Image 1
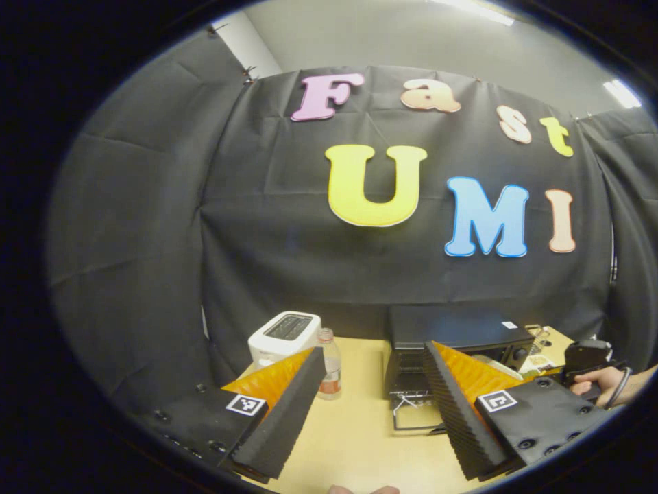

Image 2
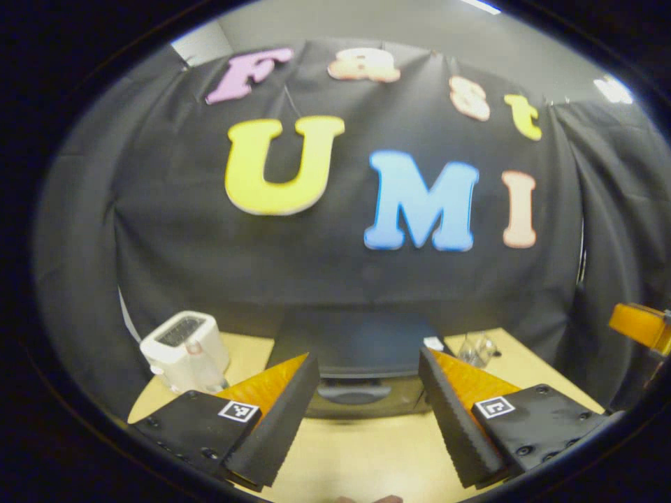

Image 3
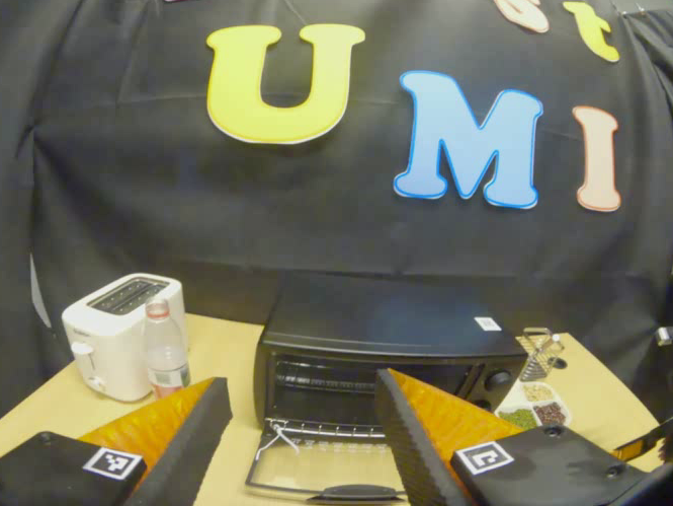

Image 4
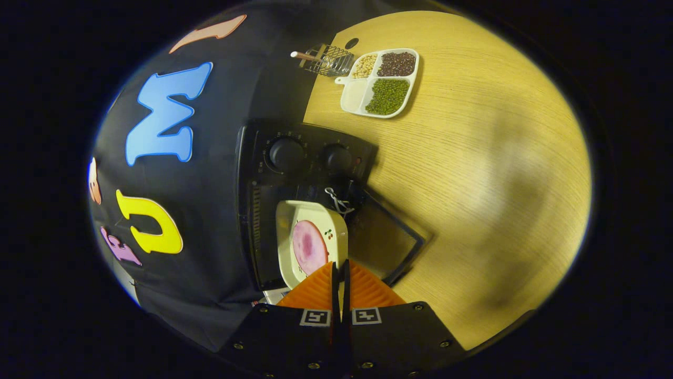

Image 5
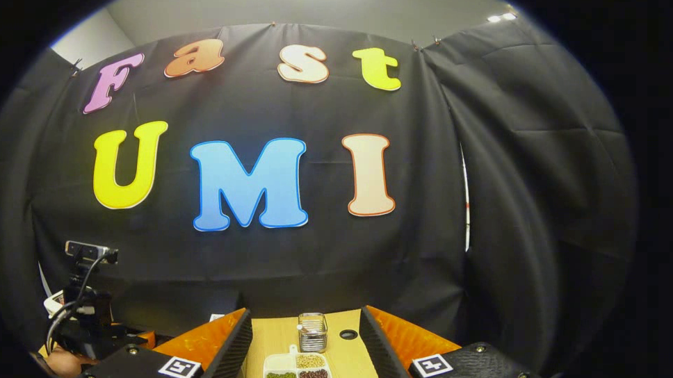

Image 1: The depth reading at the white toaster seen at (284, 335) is 479 millimeters.
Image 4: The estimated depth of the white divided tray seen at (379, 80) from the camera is 200 millimeters.
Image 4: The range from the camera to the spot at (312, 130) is 169 millimeters.
